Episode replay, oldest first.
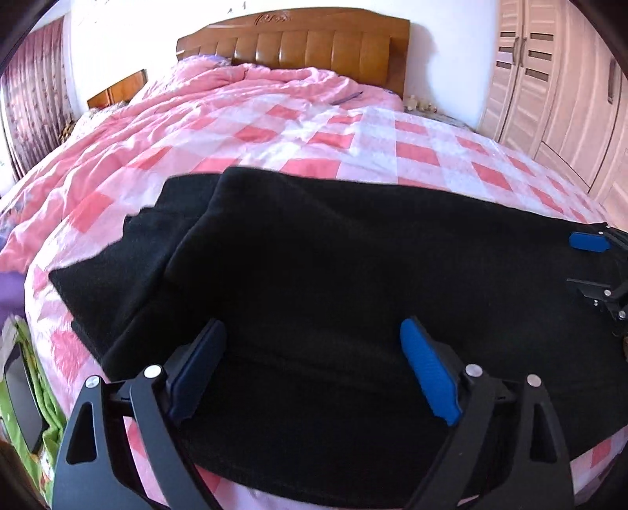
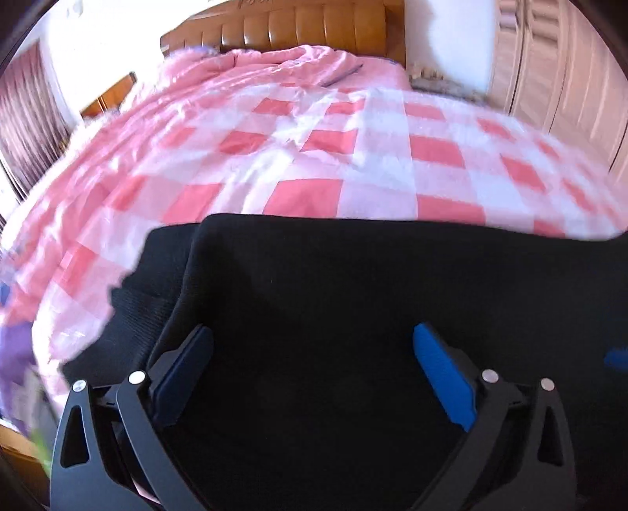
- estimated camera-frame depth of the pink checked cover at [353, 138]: 23.7 centimetres
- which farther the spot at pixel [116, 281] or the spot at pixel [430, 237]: the spot at pixel [116, 281]
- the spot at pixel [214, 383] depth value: 9.6 centimetres
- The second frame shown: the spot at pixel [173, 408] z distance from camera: 6.5 centimetres
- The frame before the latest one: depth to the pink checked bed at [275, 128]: 33.2 centimetres
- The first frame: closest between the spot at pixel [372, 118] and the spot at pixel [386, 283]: the spot at pixel [386, 283]
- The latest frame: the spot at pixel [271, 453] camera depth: 8.2 centimetres
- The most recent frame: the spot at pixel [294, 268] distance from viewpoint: 11.9 centimetres
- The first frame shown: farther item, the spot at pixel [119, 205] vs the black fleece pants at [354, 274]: the spot at pixel [119, 205]
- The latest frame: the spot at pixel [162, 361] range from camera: 7.5 centimetres
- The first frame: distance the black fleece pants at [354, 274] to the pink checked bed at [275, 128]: 30.1 centimetres
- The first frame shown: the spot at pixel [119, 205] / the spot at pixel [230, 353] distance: 21.9 centimetres
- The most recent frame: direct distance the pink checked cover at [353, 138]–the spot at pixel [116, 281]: 28.0 centimetres
